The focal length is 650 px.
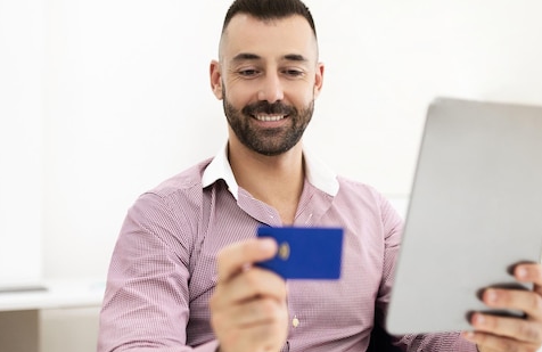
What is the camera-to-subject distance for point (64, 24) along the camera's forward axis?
271 cm

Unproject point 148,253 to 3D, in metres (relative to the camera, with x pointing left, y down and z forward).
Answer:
(0.25, 0.16, 1.32)

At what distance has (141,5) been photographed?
282 centimetres

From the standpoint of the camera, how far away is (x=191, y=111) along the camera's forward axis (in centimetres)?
291

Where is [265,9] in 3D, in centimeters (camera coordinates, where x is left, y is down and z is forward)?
(1, -39, 153)

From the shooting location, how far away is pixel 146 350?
41.9 inches

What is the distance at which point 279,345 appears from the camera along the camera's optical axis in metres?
0.89

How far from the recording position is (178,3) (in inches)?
113

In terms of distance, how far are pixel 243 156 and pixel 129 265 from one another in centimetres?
43

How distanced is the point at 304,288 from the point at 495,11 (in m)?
2.44

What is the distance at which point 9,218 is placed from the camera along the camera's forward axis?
2.47 metres

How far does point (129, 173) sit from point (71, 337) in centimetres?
73

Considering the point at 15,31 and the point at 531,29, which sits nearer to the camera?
the point at 15,31

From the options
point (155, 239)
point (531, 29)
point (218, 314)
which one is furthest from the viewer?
point (531, 29)

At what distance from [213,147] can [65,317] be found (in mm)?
961

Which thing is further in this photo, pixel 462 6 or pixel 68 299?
pixel 462 6

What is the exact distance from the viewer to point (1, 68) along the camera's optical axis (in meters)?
2.44

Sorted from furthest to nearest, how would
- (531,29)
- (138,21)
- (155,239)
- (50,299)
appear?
(531,29) → (138,21) → (50,299) → (155,239)

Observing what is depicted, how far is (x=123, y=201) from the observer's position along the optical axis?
282cm

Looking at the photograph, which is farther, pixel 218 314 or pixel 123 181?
pixel 123 181

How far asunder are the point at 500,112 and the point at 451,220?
170 mm

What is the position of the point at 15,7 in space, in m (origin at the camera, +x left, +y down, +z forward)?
(0.95, -0.63, 2.46)

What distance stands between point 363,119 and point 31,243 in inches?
63.9
